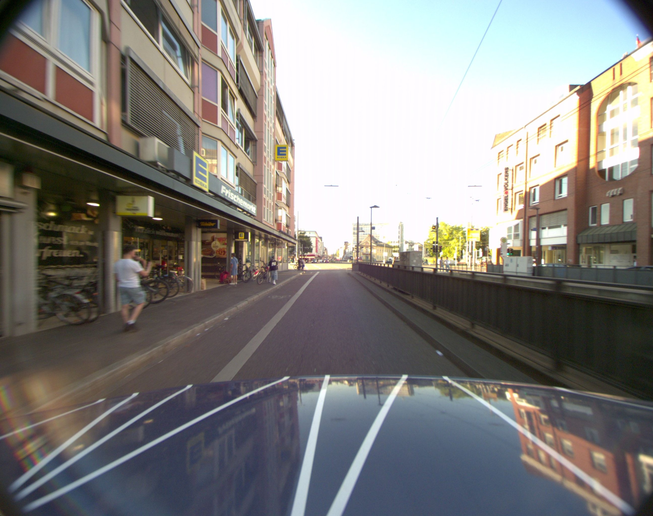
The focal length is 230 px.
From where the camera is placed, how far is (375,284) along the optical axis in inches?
443

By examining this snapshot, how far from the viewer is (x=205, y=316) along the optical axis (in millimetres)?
6374

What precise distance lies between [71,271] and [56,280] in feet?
3.19

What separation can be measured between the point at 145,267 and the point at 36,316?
2.06m

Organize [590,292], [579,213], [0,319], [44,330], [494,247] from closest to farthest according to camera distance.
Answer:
1. [0,319]
2. [44,330]
3. [590,292]
4. [579,213]
5. [494,247]

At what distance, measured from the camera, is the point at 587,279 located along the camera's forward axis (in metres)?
11.7

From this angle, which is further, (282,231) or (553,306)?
(282,231)

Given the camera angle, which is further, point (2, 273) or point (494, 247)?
point (494, 247)

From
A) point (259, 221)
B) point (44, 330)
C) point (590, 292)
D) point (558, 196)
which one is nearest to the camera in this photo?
point (44, 330)

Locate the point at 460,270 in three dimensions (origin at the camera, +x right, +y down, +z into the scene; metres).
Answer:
(13.48, 0.98, 23.38)

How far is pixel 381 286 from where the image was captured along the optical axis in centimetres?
1066

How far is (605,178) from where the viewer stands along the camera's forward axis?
19879mm

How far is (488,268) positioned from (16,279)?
23696mm

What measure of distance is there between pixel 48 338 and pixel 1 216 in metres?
2.27

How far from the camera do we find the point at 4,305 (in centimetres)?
381

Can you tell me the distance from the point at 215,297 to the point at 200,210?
11.3ft

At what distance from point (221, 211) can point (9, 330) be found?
19.4 ft

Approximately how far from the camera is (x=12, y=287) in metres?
3.88

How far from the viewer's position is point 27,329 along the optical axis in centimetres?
406

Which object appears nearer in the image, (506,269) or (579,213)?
(506,269)

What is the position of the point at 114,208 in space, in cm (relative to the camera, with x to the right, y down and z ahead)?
(-512, -124, 551)

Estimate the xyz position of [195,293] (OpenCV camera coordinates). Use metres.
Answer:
(-5.32, 1.34, 9.25)

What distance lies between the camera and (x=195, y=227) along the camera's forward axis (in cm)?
947
